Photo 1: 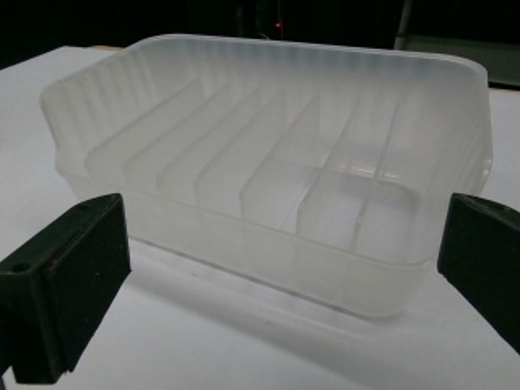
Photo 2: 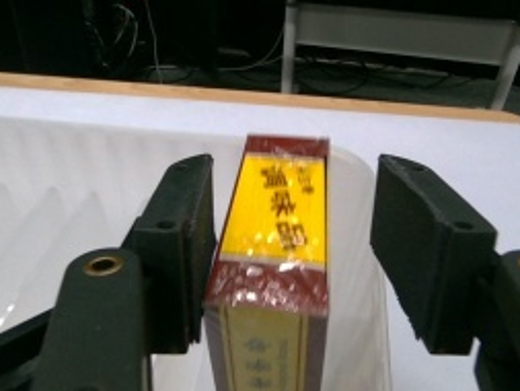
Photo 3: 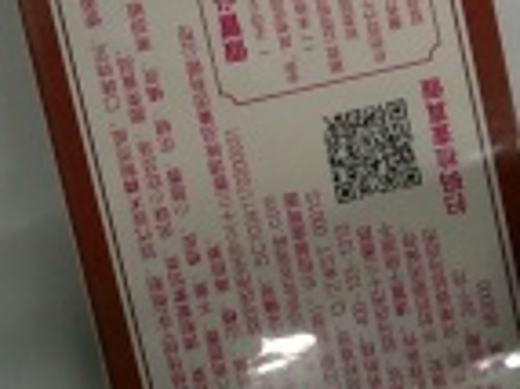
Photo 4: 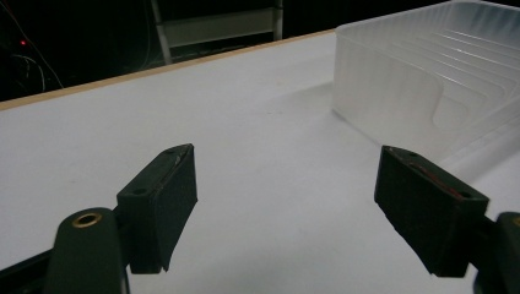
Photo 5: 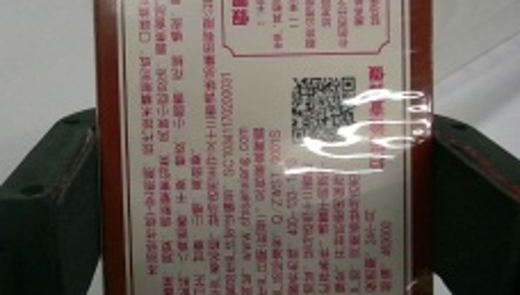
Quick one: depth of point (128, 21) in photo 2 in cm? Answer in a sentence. The depth of point (128, 21) in photo 2 is 181.9 centimeters.
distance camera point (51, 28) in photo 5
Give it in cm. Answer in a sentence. Point (51, 28) in photo 5 sits 26.7 centimeters from the camera.
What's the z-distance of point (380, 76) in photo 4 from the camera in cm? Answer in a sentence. Measured from the camera, point (380, 76) in photo 4 is 23.1 centimeters away.
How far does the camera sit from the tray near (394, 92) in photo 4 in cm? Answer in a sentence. Relative to the camera, the tray near (394, 92) in photo 4 sits at a depth of 22.4 centimeters.
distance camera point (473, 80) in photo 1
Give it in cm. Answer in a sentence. The distance from the camera to point (473, 80) in photo 1 is 19.3 centimeters.
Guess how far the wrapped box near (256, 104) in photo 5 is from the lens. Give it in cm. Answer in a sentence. The range from the camera to the wrapped box near (256, 104) in photo 5 is 7.9 centimeters.
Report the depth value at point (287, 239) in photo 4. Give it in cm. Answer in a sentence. Looking through the camera, point (287, 239) in photo 4 is about 19.6 centimeters away.
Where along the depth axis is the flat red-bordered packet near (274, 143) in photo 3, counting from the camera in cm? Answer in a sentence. The flat red-bordered packet near (274, 143) in photo 3 has a depth from the camera of 10.2 centimeters.
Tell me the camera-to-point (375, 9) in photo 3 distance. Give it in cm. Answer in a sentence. The camera sees point (375, 9) in photo 3 at a depth of 10.3 centimeters.
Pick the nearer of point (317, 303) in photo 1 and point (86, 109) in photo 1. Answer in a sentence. The nearer to the camera, of point (317, 303) in photo 1 and point (86, 109) in photo 1, is point (317, 303) in photo 1.
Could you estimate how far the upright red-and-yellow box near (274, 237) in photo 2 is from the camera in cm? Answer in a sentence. The upright red-and-yellow box near (274, 237) in photo 2 sits 8.4 centimeters from the camera.
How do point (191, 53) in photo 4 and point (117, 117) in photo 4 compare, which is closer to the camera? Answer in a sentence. When point (191, 53) in photo 4 and point (117, 117) in photo 4 are compared by distance to the camera, the closer is point (117, 117) in photo 4.
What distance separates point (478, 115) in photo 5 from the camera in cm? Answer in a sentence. The distance from the camera to point (478, 115) in photo 5 is 26.6 centimeters.
